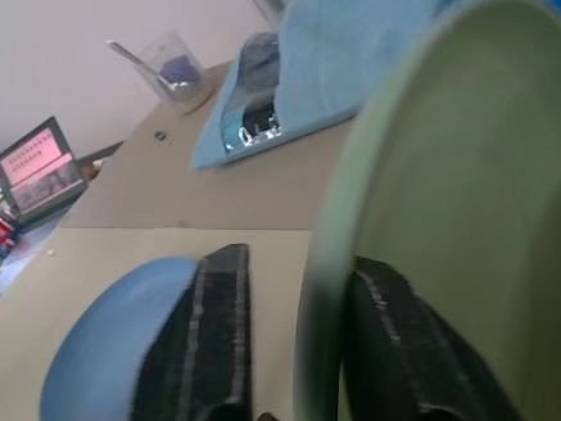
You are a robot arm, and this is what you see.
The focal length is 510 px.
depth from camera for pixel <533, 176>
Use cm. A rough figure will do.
The depth is 17 cm.
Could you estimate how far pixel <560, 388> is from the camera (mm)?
Depth: 168 mm.
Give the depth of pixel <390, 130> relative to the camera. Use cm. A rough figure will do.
About 9 cm from the camera.
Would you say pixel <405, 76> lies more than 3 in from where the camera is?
yes
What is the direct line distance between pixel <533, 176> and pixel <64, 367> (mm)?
Approximately 439 mm.
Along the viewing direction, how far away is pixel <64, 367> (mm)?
It's about 462 mm away.
